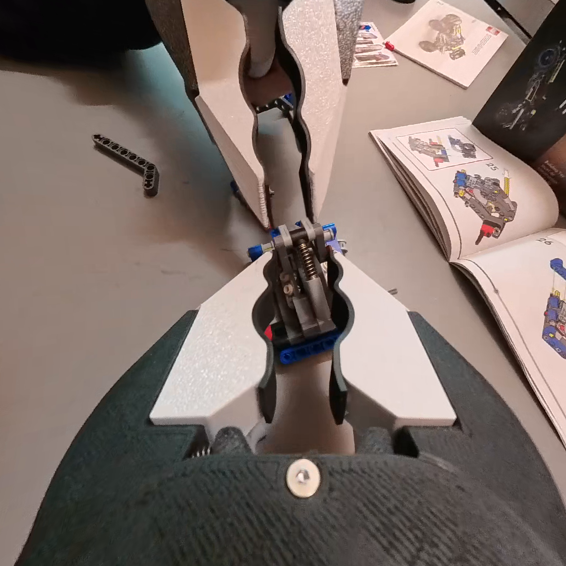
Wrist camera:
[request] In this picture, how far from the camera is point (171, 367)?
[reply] Point (171, 367) appears at a camera distance of 77 millimeters.
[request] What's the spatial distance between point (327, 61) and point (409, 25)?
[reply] Measured point to point, point (327, 61) and point (409, 25) are 299 millimeters apart.
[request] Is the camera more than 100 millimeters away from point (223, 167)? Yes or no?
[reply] Yes.
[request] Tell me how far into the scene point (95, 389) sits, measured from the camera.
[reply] The photo places point (95, 389) at a depth of 160 millimeters.
